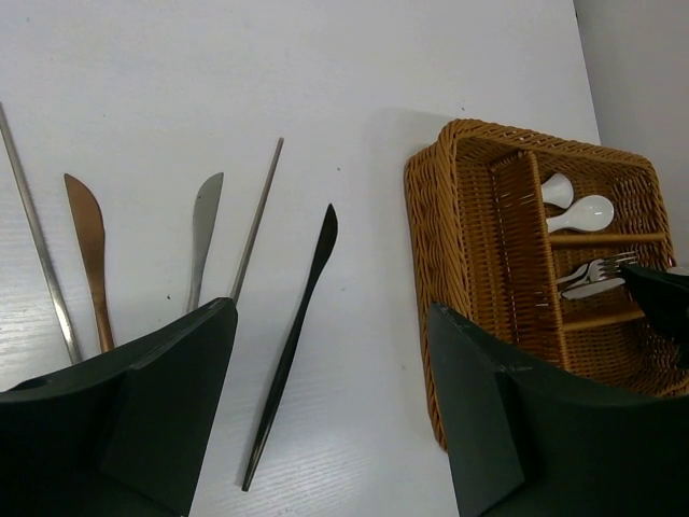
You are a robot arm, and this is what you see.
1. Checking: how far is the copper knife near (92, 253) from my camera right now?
~24.4 centimeters
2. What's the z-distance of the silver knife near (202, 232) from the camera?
~28.1 centimeters
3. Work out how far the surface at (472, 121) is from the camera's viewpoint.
~35.0 centimeters
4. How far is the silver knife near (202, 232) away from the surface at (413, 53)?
~28.6 centimeters
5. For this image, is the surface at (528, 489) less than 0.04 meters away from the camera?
no
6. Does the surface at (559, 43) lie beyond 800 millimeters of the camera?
no
